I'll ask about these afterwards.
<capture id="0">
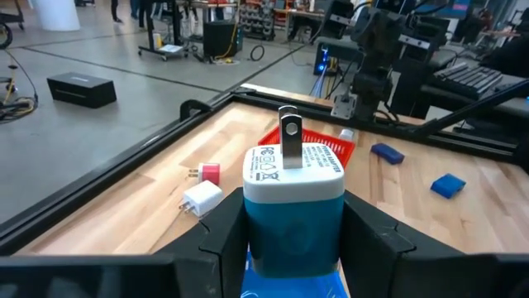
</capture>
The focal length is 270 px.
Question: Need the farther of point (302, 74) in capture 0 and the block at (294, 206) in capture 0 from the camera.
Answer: point (302, 74) in capture 0

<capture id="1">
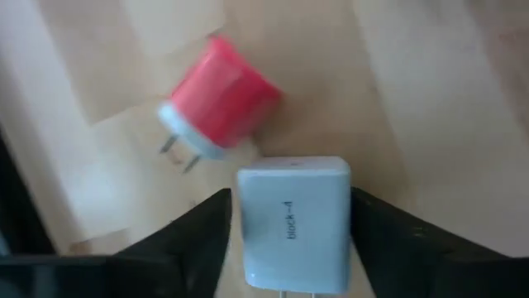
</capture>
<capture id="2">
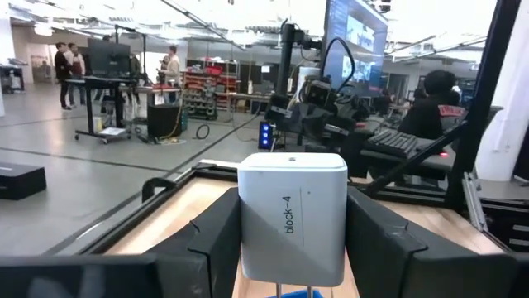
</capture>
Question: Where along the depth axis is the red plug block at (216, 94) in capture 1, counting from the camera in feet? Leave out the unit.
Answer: 0.3

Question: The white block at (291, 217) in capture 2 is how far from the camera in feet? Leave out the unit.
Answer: 0.3

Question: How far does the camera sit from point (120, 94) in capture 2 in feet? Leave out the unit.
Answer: 13.6

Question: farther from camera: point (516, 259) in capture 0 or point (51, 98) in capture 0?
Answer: point (51, 98) in capture 0

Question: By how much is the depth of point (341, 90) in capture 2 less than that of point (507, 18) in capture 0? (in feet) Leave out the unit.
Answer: 8.8

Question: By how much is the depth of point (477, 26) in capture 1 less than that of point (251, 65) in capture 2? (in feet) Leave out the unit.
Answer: 17.1

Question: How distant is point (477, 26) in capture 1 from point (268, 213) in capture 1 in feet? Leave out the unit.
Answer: 0.3

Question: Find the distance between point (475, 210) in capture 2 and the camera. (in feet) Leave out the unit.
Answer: 2.1

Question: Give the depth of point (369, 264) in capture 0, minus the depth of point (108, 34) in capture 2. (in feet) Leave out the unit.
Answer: -16.1

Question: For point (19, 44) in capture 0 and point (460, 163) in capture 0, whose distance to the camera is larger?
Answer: point (19, 44) in capture 0

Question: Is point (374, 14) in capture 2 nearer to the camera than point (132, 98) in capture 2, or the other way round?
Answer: point (374, 14) in capture 2

